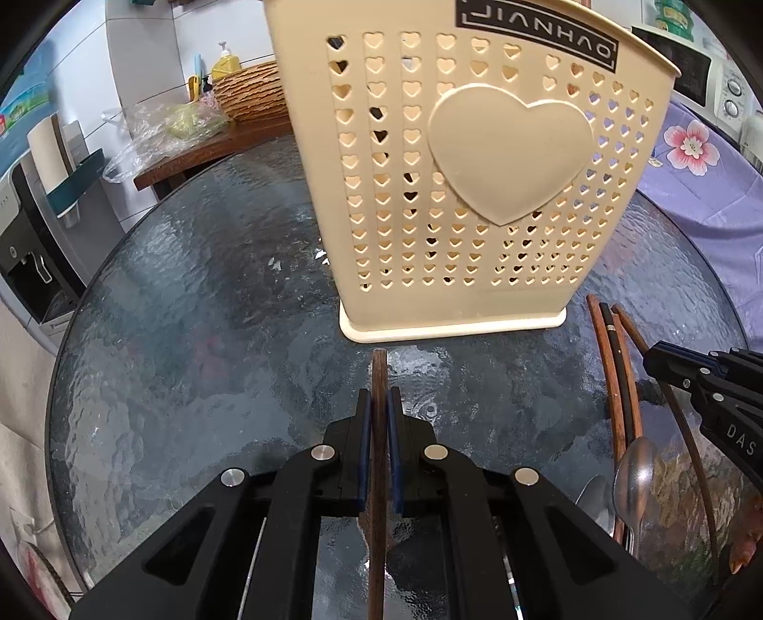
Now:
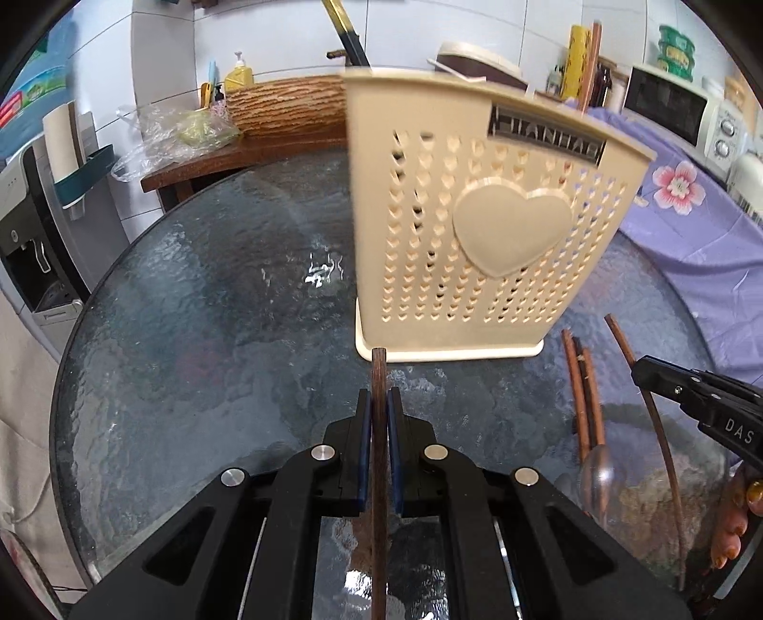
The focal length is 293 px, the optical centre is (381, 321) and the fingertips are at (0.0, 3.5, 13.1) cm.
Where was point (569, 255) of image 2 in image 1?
[593, 194]
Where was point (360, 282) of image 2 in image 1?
[325, 242]
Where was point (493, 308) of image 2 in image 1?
[502, 267]
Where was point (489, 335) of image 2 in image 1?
[501, 303]
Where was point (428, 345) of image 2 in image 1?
[425, 318]
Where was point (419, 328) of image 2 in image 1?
[411, 298]
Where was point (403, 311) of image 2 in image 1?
[386, 277]
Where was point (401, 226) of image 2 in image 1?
[359, 159]
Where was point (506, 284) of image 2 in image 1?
[516, 234]
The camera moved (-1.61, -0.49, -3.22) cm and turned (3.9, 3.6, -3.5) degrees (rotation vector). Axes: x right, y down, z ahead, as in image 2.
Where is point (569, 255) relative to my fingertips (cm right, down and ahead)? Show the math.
Same point in image 1: (593, 194)
Lens distortion: too large to triangulate
Depth: about 12.0 cm
Right of the camera: about 9.3 cm
Down from the camera: about -3.2 cm
From the fingertips = (right, down, depth) - fingertips = (9.3, -3.2, 12.0) - (0.0, 3.5, 13.1) = (9.3, -6.7, -1.1) cm
If I closed now, would that point be between the fingertips? no
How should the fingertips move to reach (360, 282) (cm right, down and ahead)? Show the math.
Same point in image 1: (325, 242)
Lens distortion: small
Corrected for the turn = (325, 242) rotated by (-3.9, -3.6, 3.5) degrees = (311, 258)
Disparity in x = 311 - 360 = -49 px
Pixels from centre = 311 - 381 = -70 px
Depth = (focal length * move right - pixels from centre * move ahead) / disparity = (293 * (-1.61) - (-70) * (-3.22)) / (-49) = (-471.73 - 225.4) / (-49) = -697.13 / (-49) = 14.2 cm
Right of the camera = (x - centre x) * depth / focal length = (360 - 381) * 14.2 / 293 = -1.0 cm
Down from the camera = (y - centre y) * depth / focal length = (282 - 321) * 14.2 / 293 = -1.9 cm
From the fingertips = (right, down, depth) - fingertips = (-1.0, -1.9, 14.2) - (0.0, 3.5, 13.1) = (-1.0, -5.4, 1.1) cm
If I closed now, would that point be between the fingertips? no
